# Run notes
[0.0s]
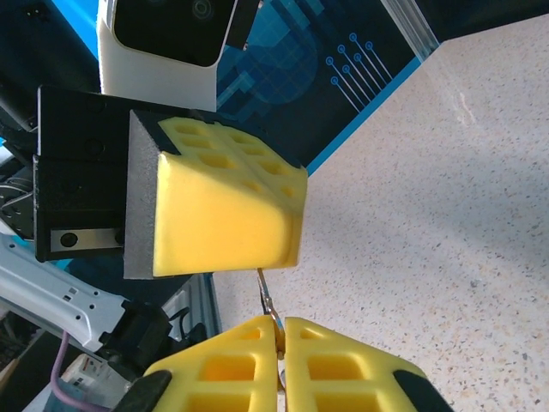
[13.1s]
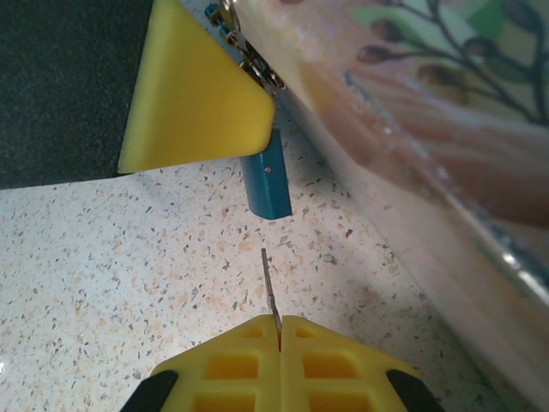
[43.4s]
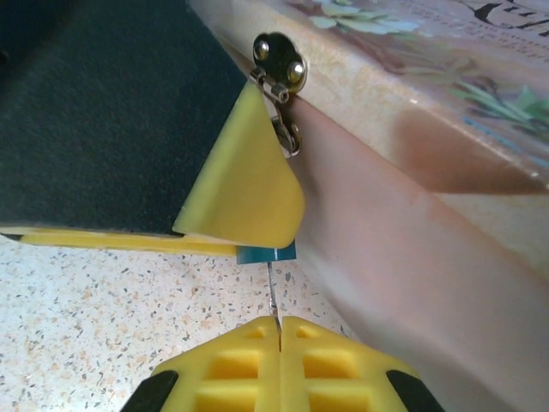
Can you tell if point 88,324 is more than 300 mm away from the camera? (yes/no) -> no
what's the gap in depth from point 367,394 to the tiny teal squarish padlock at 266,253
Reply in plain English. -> Depth difference is 38 mm.
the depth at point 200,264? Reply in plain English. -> About 194 mm.
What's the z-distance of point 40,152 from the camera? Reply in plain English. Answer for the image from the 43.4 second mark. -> About 50 mm from the camera.
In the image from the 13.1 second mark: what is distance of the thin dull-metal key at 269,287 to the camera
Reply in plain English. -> It's about 129 mm away.
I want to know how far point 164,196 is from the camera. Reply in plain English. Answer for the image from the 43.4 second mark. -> I'd say 62 mm.
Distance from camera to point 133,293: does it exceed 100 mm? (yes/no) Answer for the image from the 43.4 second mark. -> yes
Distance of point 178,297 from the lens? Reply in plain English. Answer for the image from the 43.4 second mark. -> Maybe 184 mm.
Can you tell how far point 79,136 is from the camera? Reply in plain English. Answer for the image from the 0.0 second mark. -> Looks like 119 mm.
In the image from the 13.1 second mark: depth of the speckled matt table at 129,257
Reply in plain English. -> Estimated at 166 mm.
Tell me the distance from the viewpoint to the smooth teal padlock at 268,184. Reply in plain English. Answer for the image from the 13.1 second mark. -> Close to 93 mm.
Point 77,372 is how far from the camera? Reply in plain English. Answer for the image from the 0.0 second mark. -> Around 662 mm.
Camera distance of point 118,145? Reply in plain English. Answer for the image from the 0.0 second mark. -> The depth is 127 mm.
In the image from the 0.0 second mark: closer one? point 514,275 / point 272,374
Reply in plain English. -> It looks like point 272,374 is nearer.
